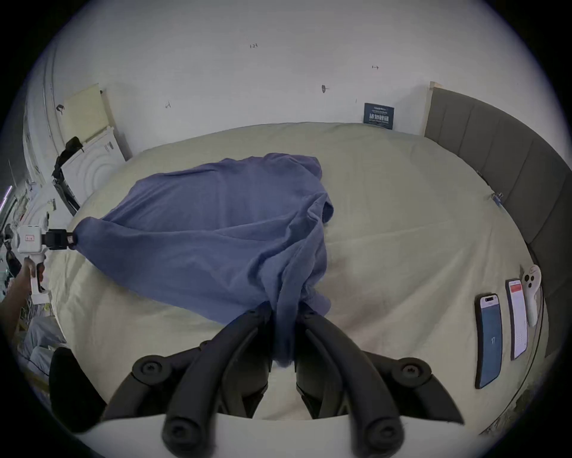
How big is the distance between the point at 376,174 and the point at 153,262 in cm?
46.5

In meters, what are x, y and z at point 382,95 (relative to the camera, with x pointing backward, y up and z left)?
(-0.613, 0.704, -0.508)

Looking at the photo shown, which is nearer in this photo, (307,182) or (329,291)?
(329,291)

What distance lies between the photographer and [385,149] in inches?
17.26

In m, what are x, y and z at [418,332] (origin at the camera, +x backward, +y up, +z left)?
(-0.131, -0.119, -0.152)

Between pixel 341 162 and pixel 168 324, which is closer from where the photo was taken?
pixel 168 324

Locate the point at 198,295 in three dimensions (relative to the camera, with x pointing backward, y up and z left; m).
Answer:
(-0.179, -0.081, 0.107)

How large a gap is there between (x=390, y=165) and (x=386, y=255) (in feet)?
0.94

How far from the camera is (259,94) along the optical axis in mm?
713

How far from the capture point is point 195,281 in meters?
0.19

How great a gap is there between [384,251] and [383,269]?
0.094 feet

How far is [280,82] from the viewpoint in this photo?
0.66 meters

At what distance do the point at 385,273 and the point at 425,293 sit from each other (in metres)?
0.07

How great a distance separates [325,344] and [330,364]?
0.01 m

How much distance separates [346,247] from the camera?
0.22 metres

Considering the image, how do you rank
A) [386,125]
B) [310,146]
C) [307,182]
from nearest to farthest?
[307,182] < [310,146] < [386,125]

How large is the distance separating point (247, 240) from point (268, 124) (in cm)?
79.0

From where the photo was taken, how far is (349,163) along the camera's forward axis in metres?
0.38

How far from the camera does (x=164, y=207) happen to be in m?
0.29

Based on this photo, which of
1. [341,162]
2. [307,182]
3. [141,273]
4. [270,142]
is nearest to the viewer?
[141,273]

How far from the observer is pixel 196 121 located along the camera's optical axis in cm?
83.2

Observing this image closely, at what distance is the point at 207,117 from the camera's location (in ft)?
2.66

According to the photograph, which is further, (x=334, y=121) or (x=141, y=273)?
(x=334, y=121)
